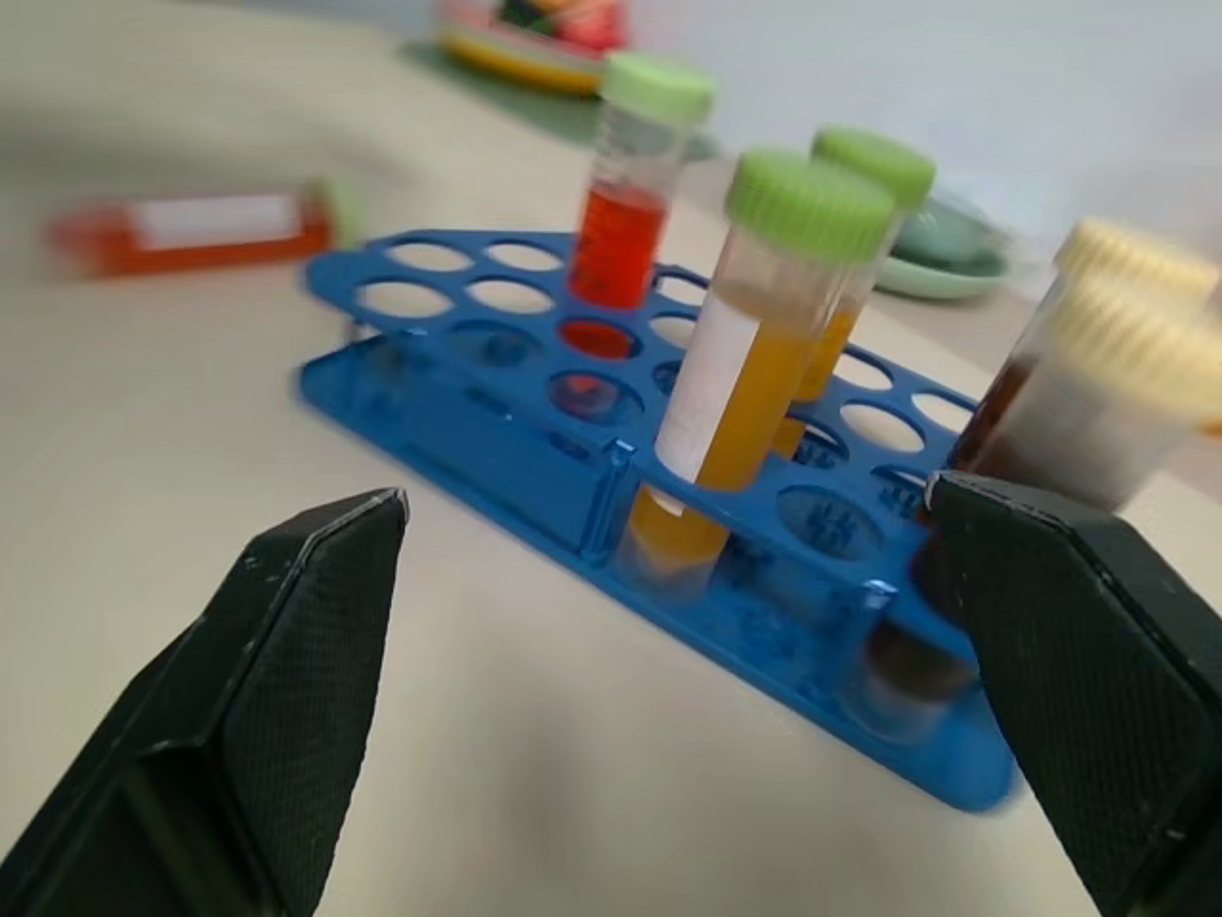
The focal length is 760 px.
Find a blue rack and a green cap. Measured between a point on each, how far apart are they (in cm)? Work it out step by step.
Blue rack: pixel (531, 428), depth ~ 20.8 cm
Green cap: pixel (812, 209), depth ~ 14.8 cm
Offset across the image ~ 7.3 cm
Depth offset = 20.8 - 14.8 = 6.0 cm
Distance = sqrt(offset across the image**2 + depth offset**2) = sqrt(7.3**2 + 6.0**2) = 9.4 cm
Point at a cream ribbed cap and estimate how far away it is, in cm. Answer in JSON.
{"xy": [1156, 354], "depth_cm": 12.8}
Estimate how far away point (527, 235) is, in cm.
29.5
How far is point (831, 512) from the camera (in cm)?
20.1
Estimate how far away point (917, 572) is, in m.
0.179
